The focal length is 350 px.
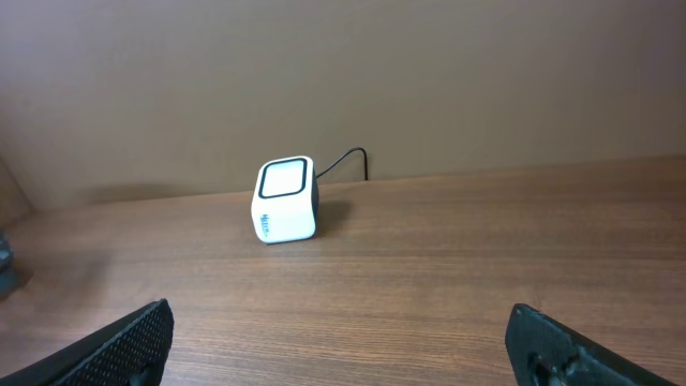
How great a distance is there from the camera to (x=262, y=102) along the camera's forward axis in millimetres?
621

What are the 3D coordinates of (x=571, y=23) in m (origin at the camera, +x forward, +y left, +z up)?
(0.468, -0.316, 0.230)

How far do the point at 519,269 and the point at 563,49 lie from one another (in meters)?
0.33

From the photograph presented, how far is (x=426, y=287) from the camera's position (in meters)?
0.37

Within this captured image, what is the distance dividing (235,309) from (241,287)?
3.6 centimetres

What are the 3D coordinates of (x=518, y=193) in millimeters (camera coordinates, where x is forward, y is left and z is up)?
(501, -259, -2)

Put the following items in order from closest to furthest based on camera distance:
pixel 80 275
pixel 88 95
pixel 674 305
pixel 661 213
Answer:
pixel 674 305 → pixel 661 213 → pixel 80 275 → pixel 88 95

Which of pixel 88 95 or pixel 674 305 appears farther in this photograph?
pixel 88 95

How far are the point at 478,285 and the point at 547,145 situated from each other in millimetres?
321

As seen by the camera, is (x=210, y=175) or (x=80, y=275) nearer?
(x=80, y=275)

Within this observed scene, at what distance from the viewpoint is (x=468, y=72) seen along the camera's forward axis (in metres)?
0.53

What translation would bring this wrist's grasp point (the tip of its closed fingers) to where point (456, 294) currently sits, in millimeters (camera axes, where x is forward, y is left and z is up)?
(256, -118, -68)

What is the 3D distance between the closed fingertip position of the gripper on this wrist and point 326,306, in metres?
0.29

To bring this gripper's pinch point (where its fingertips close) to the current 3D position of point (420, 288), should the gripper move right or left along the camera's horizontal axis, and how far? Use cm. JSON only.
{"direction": "right", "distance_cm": 8.6}

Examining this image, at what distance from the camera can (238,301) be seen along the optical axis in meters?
0.40

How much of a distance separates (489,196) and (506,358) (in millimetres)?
279

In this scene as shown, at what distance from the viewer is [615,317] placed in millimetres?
292

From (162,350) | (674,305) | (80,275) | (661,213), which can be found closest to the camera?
(162,350)

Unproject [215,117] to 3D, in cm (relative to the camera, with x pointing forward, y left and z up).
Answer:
(65.6, 23.4, 14.1)

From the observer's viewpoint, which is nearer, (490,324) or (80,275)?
(490,324)

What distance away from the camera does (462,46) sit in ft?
1.67

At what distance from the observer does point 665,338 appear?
26.9cm

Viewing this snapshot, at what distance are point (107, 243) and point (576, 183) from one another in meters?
0.77

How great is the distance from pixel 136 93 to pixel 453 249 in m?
0.64

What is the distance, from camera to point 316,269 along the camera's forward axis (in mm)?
431

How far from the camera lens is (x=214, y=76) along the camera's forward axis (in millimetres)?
618

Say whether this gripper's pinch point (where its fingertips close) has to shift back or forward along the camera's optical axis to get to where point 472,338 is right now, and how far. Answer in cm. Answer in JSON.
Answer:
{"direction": "forward", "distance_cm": 20.6}
